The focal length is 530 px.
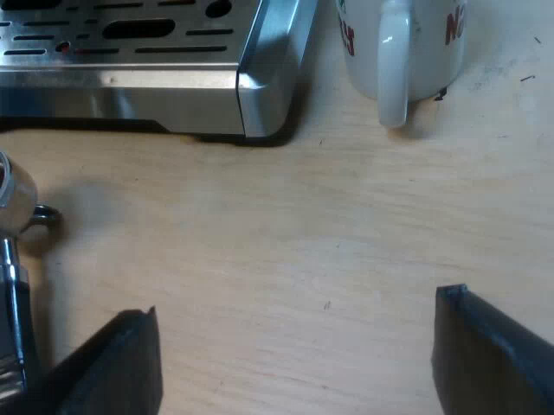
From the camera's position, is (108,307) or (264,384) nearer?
(264,384)

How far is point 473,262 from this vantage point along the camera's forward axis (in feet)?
0.960

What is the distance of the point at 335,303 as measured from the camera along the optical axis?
0.975 ft

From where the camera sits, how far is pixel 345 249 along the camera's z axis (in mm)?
313

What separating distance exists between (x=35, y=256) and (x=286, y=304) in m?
0.180

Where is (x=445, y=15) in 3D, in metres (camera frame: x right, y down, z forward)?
(0.093, -0.116, 0.308)

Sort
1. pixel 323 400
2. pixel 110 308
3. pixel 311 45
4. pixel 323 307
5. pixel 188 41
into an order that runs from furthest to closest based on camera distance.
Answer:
pixel 311 45 → pixel 188 41 → pixel 110 308 → pixel 323 307 → pixel 323 400

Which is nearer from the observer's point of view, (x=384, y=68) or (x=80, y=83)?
(x=384, y=68)

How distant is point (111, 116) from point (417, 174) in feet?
0.704

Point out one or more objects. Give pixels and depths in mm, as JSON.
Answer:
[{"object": "holder", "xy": [10, 255], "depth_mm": 322}]

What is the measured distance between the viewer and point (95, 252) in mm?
350

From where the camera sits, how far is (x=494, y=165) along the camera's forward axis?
32.2cm

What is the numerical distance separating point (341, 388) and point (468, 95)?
209 mm

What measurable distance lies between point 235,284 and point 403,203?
0.113m

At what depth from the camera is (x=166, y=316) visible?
0.315m

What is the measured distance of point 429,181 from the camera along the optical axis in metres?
0.325

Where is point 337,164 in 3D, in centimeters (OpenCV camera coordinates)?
(3.4, -3.5, 34.7)

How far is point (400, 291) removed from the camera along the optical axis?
292 millimetres
